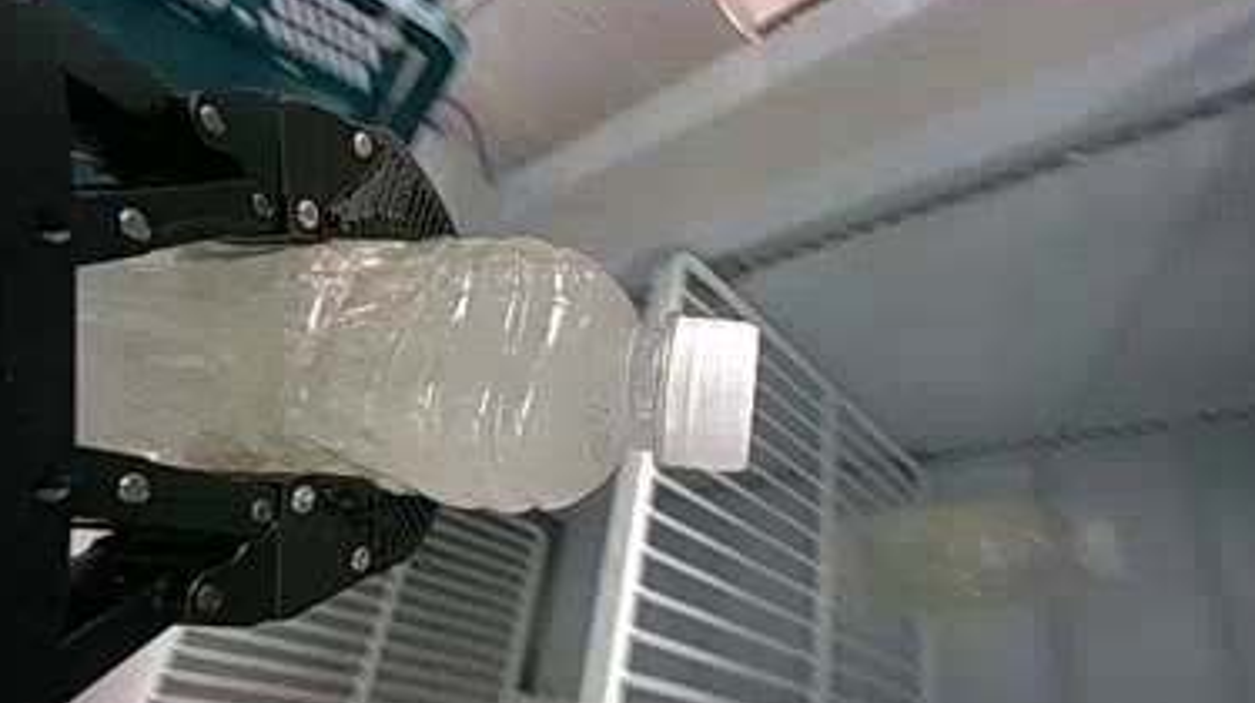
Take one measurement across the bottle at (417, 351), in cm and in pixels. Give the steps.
True size ≈ 5.0 cm
Edges: (411, 489), (423, 242)
Apparent size = √((423 - 411)² + (489 - 242)²) = 247 px
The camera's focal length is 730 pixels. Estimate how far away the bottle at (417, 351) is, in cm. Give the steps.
Depth = focal length × true size / apparent size = 730 × 5.0 / 247 = 14.8 cm
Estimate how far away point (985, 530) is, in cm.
38.3
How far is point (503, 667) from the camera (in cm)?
76.5
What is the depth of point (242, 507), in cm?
12.4
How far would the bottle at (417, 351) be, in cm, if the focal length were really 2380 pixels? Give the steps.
Depth = focal length × true size / apparent size = 2380 × 5.0 / 247 = 48.2 cm
